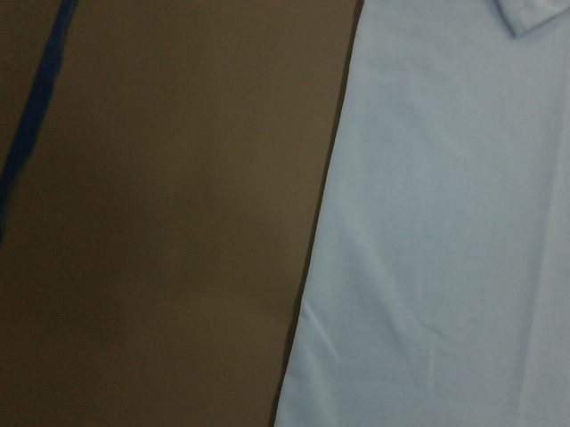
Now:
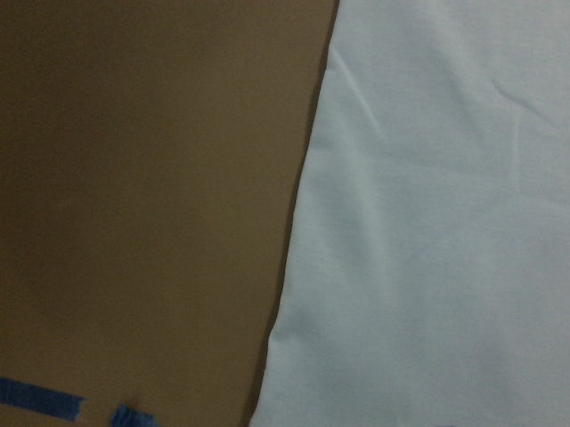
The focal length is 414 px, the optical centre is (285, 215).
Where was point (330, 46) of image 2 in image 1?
[302, 297]
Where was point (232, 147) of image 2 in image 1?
[228, 379]
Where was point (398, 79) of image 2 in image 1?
[351, 319]
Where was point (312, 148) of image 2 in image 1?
[288, 375]
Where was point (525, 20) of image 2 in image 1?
[439, 271]
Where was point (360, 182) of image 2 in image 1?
[324, 398]
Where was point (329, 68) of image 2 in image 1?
[301, 317]
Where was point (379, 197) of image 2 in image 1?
[338, 408]
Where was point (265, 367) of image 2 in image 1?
out of view
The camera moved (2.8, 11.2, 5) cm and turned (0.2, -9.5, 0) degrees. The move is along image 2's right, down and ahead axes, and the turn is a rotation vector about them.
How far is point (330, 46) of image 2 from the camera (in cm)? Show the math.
In image 1: (302, 297)
Lens distortion: small
Corrected for the turn = (302, 297) rotated by (-0.2, 9.5, 0) degrees = (372, 300)
Disparity in y = 300 - 46 = 254 px
Pixels from centre = 300 - 215 = 85 px
Depth = (focal length * move down - pixels from centre * move ahead) / disparity = (414 * 11.2 - 85 * 5) / 254 = (4636.8 - 425) / 254 = 4211.8 / 254 = 16.6 cm
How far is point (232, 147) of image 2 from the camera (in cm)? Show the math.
In image 1: (228, 379)
Lens distortion: small
Corrected for the turn = (228, 379) rotated by (-0.2, 9.5, 0) degrees = (297, 379)
Disparity in y = 379 - 147 = 232 px
Pixels from centre = 379 - 215 = 164 px
Depth = (focal length * move down - pixels from centre * move ahead) / disparity = (414 * 11.2 - 164 * 5) / 232 = (4636.8 - 820) / 232 = 3816.8 / 232 = 16.5 cm
